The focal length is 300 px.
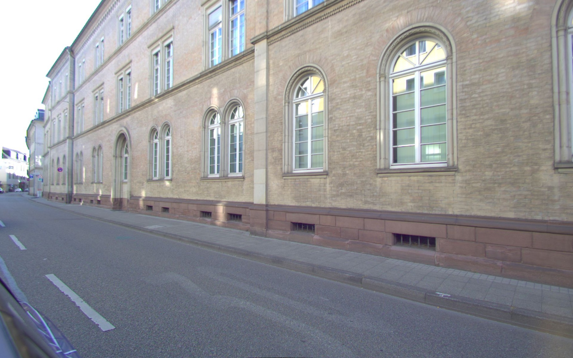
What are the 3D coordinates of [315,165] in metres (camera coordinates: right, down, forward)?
(0.96, -0.34, 8.52)

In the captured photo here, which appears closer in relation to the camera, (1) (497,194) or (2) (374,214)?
(1) (497,194)

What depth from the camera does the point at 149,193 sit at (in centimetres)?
1551

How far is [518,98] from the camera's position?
484 centimetres

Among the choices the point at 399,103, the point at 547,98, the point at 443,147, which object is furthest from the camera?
the point at 399,103

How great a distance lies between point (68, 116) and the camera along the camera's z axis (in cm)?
2753

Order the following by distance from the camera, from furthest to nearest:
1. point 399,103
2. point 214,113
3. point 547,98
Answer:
point 214,113 → point 399,103 → point 547,98

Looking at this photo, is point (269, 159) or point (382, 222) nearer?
point (382, 222)

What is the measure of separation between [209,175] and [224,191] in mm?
1491

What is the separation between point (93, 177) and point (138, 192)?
956 cm

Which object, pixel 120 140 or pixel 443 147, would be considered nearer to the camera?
pixel 443 147

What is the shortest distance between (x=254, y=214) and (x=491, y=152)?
19.8ft

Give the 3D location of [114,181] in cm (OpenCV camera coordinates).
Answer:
(-1092, 22, 1938)

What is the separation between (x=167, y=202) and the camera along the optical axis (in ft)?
45.1

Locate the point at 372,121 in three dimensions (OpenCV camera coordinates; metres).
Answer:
(2.01, -1.21, 6.58)

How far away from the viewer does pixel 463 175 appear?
5.35 metres

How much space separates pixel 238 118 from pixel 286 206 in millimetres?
4138

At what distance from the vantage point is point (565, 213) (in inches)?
174

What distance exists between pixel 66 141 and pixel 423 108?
105ft

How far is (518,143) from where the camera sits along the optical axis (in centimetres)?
481

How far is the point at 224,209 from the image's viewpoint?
10.7 meters

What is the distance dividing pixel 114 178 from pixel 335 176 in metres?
17.2

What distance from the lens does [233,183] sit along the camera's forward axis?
34.6ft
